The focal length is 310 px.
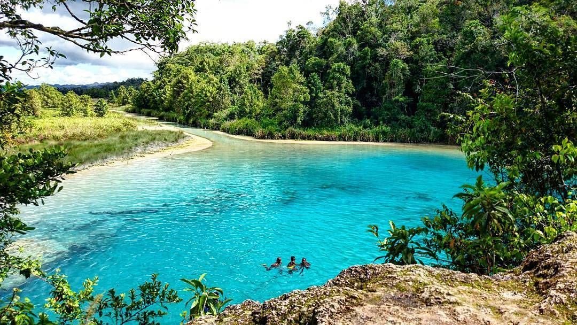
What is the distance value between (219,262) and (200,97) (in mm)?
49517

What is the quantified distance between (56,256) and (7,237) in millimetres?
1578

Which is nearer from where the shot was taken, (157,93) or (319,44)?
(319,44)

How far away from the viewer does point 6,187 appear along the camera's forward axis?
2.73 meters

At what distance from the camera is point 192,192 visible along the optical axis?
611 inches

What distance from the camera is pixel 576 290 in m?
1.80

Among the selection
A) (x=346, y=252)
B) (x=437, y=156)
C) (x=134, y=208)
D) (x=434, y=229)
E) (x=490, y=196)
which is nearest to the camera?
(x=490, y=196)

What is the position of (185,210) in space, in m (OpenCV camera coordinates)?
(-4.34, 2.01, 12.91)

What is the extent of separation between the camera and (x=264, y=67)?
187 ft

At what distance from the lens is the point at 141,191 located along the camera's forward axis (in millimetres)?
15219

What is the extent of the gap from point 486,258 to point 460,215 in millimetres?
10478

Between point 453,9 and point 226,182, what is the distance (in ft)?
127

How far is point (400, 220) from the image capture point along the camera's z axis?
11961 mm

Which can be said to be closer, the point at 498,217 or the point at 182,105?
the point at 498,217

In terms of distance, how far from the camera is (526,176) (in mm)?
4449

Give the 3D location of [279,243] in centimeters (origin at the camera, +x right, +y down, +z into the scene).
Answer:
(-29, 268, 1019)

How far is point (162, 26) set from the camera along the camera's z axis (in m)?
3.26

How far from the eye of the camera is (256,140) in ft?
123

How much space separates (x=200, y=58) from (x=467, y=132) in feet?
238

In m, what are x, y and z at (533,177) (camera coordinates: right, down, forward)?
(3.48, 0.21, 4.37)

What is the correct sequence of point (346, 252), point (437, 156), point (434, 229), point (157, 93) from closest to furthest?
point (434, 229)
point (346, 252)
point (437, 156)
point (157, 93)

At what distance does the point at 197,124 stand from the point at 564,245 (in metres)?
55.8
